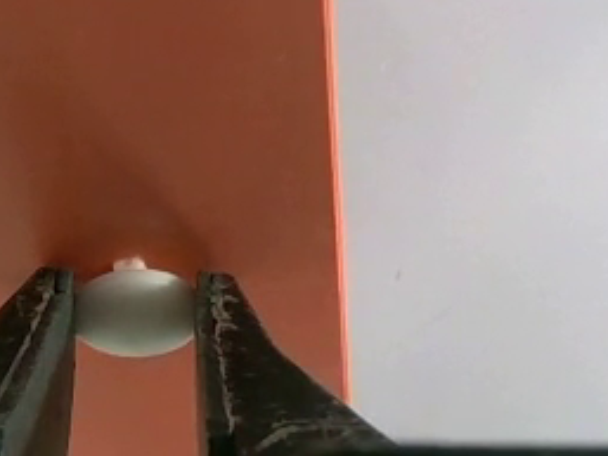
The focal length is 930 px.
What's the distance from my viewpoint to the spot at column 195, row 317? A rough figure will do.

0.14 meters

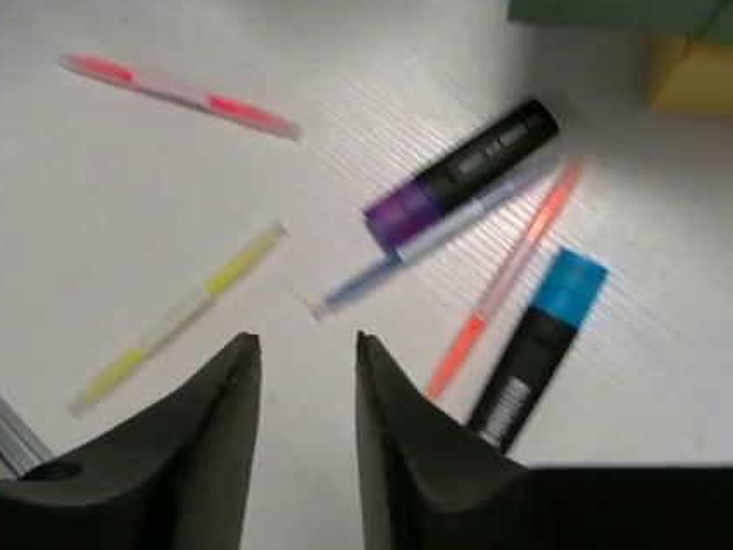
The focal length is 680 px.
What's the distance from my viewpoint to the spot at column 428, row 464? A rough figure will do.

0.08 meters

